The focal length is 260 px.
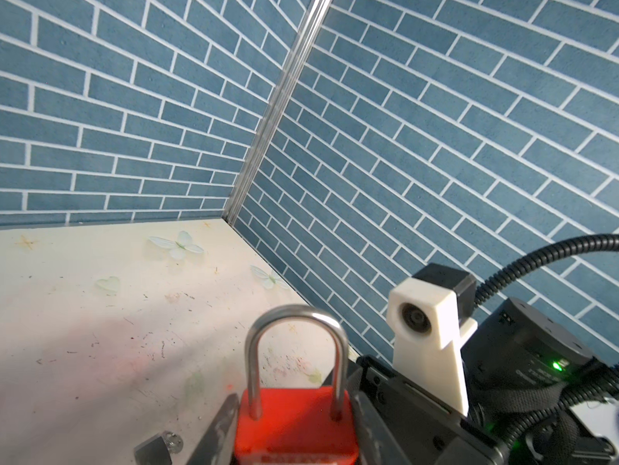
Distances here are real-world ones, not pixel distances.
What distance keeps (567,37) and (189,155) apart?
0.74 m

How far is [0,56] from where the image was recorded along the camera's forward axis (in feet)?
1.06

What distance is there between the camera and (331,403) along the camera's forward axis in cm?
8.3

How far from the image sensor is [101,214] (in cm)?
53.0

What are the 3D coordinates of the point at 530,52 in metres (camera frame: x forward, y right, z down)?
(0.513, 0.388, -0.293)

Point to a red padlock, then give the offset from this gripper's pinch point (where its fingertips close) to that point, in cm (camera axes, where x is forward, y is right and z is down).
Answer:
(294, 426), offset (-1.1, 0.2, 0.0)

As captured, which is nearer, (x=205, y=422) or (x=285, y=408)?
(x=285, y=408)

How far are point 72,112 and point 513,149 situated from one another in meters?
0.77

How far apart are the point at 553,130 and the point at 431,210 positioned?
0.738 feet

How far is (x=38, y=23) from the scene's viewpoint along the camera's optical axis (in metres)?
0.34

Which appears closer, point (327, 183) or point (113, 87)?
point (113, 87)

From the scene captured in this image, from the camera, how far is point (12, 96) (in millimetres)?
347

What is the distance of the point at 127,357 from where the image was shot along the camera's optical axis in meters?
0.34

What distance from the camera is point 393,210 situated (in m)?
0.64

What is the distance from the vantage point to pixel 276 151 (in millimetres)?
777

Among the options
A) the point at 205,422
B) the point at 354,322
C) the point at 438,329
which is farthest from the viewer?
the point at 354,322

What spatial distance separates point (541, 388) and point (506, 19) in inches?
23.85

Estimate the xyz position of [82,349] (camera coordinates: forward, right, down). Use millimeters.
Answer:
(316, -302, 144)
